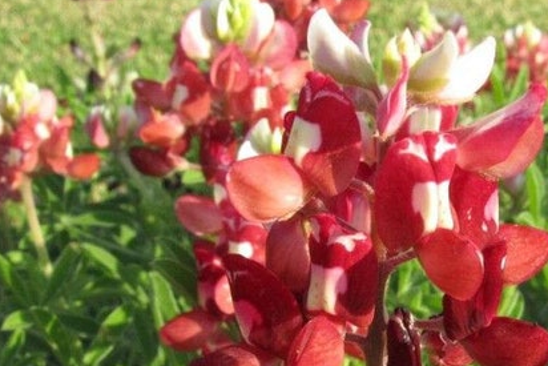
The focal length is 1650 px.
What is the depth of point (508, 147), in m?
0.253
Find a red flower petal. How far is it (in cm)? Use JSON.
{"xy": [325, 136], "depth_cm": 25.0}
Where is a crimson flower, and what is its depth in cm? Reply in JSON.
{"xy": [350, 250], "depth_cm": 25.3}
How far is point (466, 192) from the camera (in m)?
0.260
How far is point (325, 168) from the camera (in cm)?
25.2
